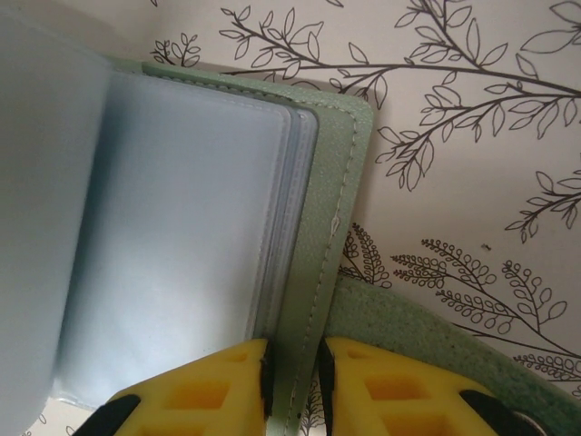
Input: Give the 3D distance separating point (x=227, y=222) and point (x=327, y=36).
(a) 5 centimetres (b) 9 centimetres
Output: a
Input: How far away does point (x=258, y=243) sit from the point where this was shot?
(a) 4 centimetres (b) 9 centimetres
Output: b
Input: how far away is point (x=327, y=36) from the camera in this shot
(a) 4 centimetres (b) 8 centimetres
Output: b
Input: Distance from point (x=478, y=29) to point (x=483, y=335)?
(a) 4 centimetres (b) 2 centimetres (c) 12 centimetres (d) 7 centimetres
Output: d
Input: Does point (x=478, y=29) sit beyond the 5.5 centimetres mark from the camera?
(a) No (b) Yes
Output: b
